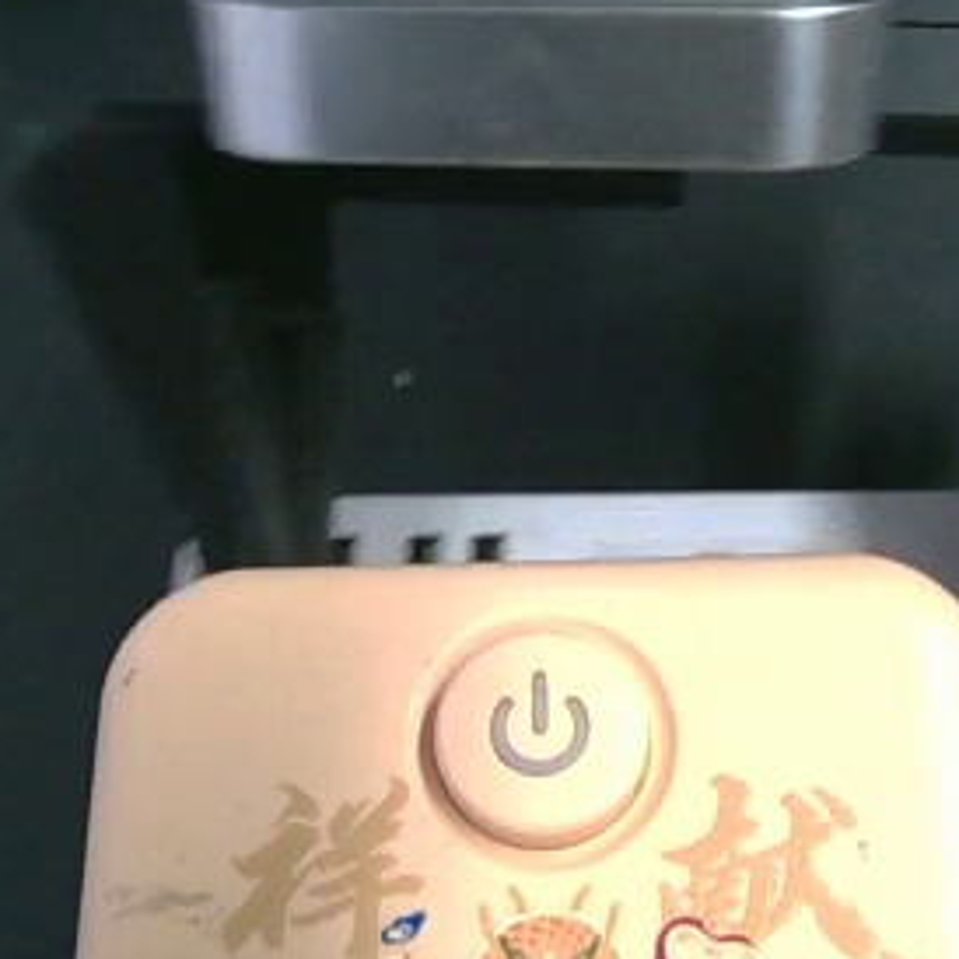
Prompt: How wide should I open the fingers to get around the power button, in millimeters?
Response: 13 mm.

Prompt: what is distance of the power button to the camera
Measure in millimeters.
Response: 81 mm.

